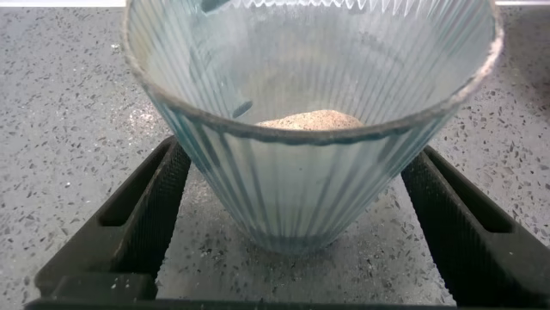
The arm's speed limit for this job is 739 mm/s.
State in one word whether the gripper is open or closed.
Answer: Open
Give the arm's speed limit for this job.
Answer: 739 mm/s
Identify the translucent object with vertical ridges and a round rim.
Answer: It is a ribbed, pale-blue cup.
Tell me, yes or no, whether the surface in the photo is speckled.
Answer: Yes, it's speckled.
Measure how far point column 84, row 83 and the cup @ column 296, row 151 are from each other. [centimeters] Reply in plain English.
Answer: ~22.8 centimeters
